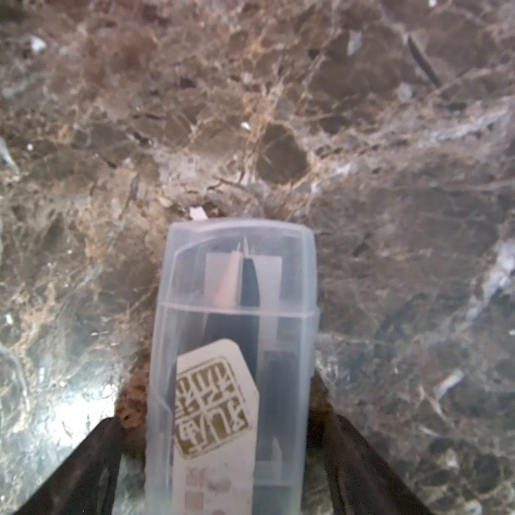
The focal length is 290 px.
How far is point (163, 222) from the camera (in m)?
0.091
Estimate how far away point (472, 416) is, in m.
0.096
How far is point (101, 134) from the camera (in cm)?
8.9
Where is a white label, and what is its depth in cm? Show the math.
Location: (216, 390)
Opposite edges: (174, 425), (256, 429)
Span in the image = sqrt((256 - 174)**2 + (429 - 425)**2) = 82 px
Real span ~ 2.2 cm
Depth = focal length * real span / span in the image = 290 * 2.2 / 82 = 7.8 cm
